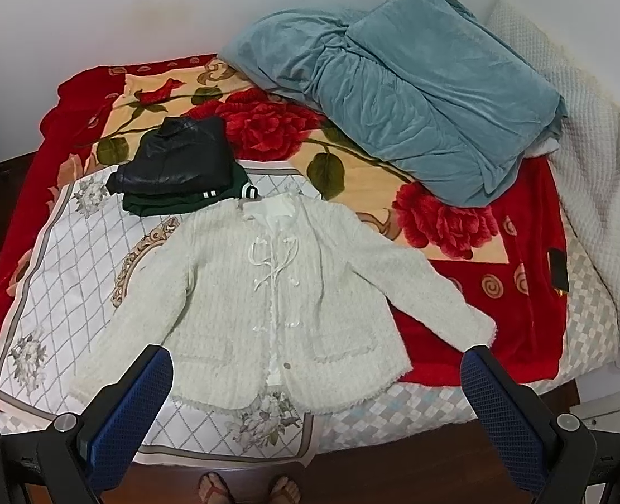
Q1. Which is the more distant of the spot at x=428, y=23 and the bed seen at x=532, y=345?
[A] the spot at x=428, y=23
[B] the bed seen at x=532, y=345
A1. [A]

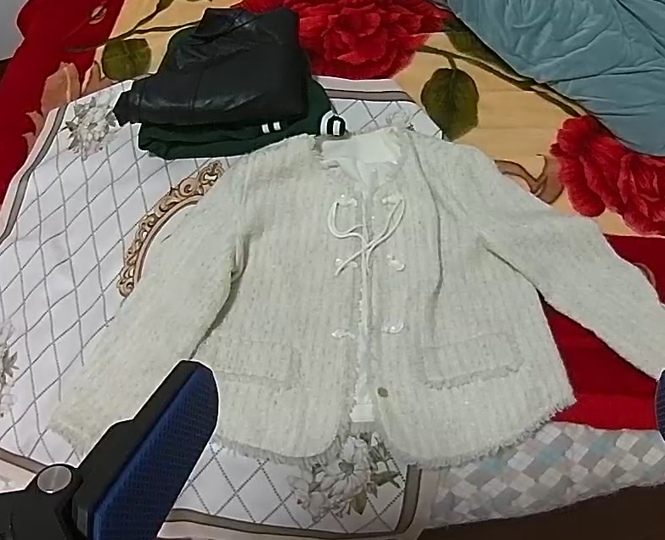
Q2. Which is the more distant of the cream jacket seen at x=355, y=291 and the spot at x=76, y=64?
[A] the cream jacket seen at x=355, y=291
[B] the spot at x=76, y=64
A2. [B]

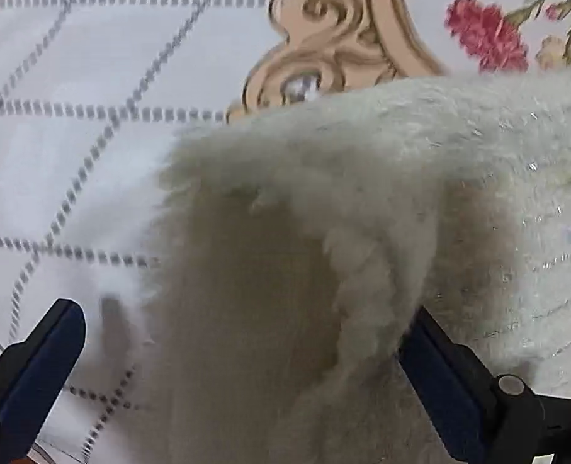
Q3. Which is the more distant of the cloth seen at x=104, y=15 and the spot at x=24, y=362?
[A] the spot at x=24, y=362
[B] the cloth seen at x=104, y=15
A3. [B]

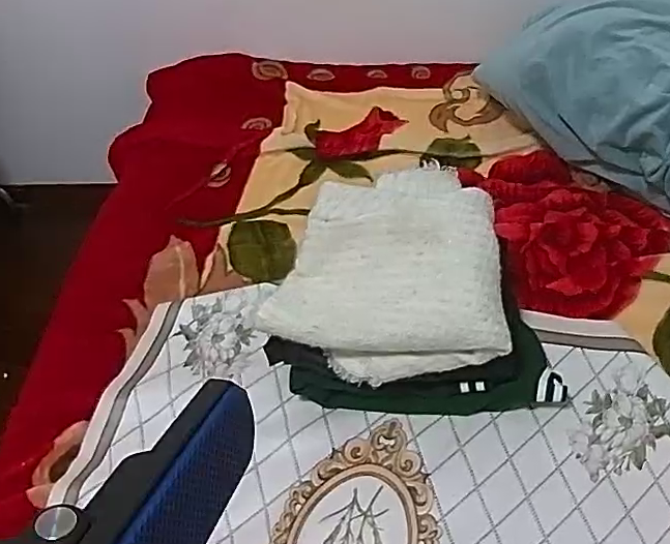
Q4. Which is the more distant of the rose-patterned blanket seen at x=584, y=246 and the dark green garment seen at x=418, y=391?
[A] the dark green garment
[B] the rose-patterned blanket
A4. [B]

